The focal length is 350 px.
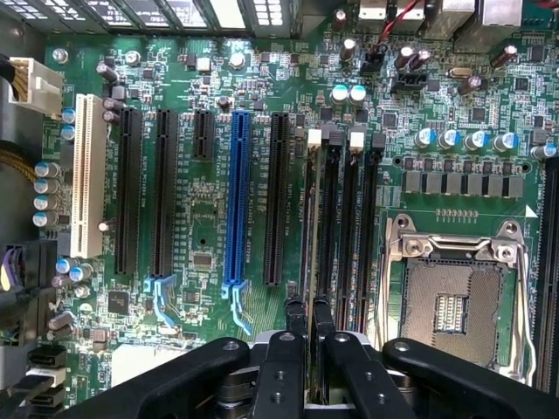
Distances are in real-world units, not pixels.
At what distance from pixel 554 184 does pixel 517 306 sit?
6.6 cm

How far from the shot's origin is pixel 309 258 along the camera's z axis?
0.185m

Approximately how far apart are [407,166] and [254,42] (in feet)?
0.349

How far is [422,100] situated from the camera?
0.182m

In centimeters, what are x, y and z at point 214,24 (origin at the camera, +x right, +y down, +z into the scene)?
(-3.3, -9.8, 17.5)

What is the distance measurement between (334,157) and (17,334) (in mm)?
185

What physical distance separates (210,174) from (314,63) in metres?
0.082

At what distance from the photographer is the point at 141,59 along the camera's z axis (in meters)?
0.190

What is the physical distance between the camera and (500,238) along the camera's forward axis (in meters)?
0.180

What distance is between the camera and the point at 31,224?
19.3 cm

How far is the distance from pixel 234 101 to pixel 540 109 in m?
0.162

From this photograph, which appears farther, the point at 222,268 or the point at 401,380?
the point at 222,268

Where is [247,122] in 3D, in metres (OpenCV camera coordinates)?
(-0.016, -0.048, 0.181)

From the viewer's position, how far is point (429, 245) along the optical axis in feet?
0.587

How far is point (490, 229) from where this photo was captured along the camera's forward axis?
7.11 inches

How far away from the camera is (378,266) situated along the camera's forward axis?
18.3 cm

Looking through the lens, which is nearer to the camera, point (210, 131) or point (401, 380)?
point (401, 380)

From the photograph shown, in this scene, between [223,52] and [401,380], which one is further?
[223,52]

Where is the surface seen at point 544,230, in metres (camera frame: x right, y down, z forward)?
(0.140, 0.009, 0.179)

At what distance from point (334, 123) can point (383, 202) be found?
0.049 meters

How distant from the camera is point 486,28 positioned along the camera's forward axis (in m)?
0.154
